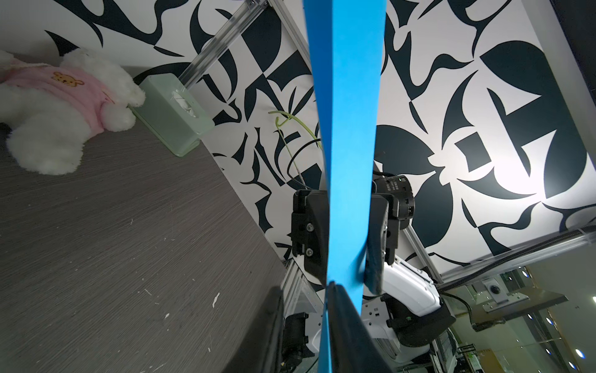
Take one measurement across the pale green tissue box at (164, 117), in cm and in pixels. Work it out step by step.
Physical size ~ 15.1 cm
Edges: (151, 131), (189, 93)
Size in pixels = sqrt((189 - 151)**2 + (131 - 93)**2) = 54 px
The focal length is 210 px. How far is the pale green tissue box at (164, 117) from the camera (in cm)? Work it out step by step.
Distance from the camera = focal length * physical size / size in pixels = 210 * 15.1 / 54 = 58.7 cm
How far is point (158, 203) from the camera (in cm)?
49.9
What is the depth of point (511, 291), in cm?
63.2
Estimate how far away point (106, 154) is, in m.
0.454
